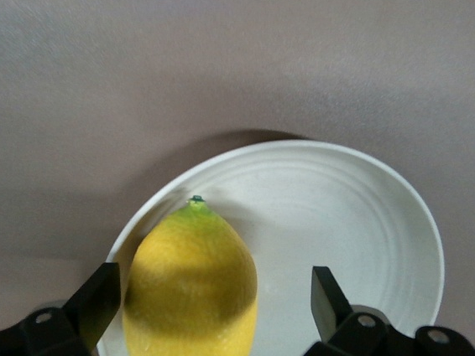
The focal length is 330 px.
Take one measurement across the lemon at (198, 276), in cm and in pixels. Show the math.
Real size ≈ 5.5 cm
Edge pixels: (129, 276), (256, 276)
Apparent size = 256 - 129 = 127 px
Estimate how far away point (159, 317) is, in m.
0.13
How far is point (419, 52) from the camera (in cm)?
18.2
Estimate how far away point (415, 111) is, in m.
0.19
